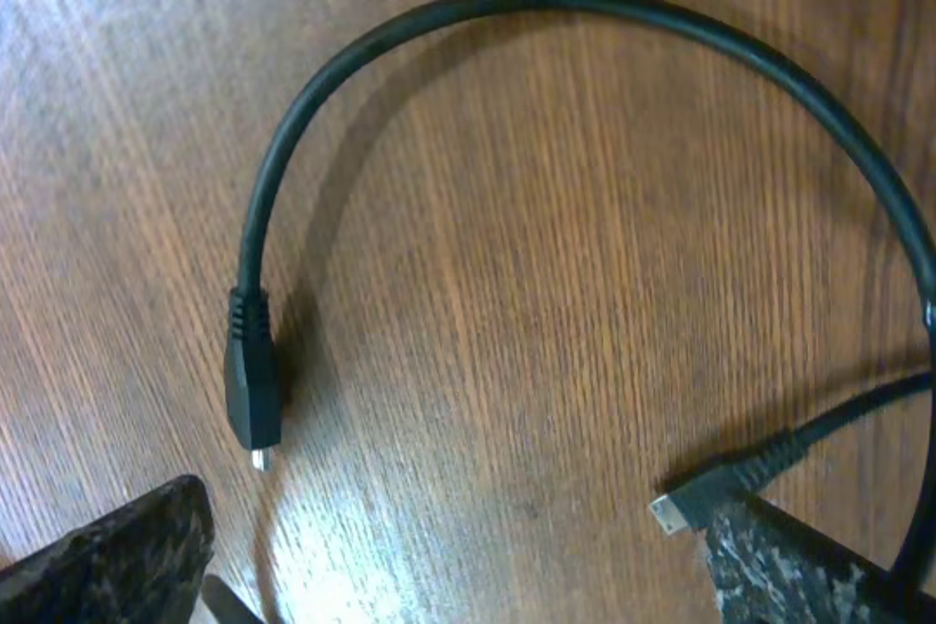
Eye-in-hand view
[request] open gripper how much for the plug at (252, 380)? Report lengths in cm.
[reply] 1.4cm
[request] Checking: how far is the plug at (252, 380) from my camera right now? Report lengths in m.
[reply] 0.151m
